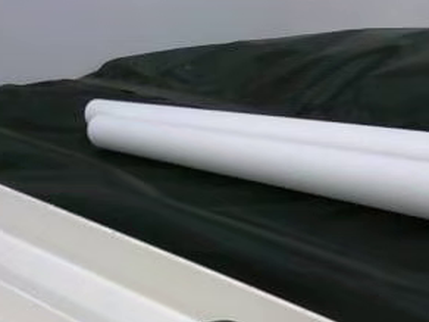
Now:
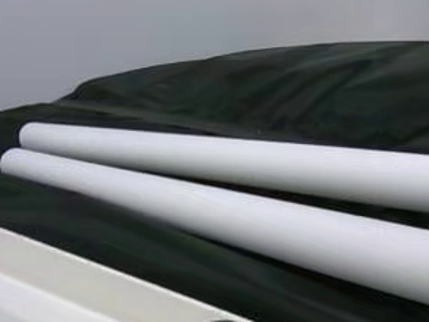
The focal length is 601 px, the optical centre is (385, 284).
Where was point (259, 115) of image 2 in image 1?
[285, 100]
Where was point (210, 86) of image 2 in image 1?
[237, 69]
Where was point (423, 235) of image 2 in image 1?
moved
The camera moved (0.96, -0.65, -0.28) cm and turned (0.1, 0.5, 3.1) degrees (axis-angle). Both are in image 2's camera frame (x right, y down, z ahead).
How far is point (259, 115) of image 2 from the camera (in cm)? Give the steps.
In image 1: (285, 100)
Lens distortion: small
Without the rotation = (285, 100) rotated by (-0.1, -0.5, -3.1) degrees = (270, 107)
Disparity in x = 270 − 259 = 11 px
Pixels from centre = 270 − 385 = -115 px
Depth = (focal length × move right − pixels from centre × move ahead) ÷ disparity = (601 × 0.96 − (-115) × (-0.28)) ÷ 11 = (576.96 − 32.2) ÷ 11 = 544.76 ÷ 11 = 49.5 cm
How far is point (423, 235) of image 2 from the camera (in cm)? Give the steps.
In image 1: it moved, so can't triangulate
Depth ≈ 29.9 cm
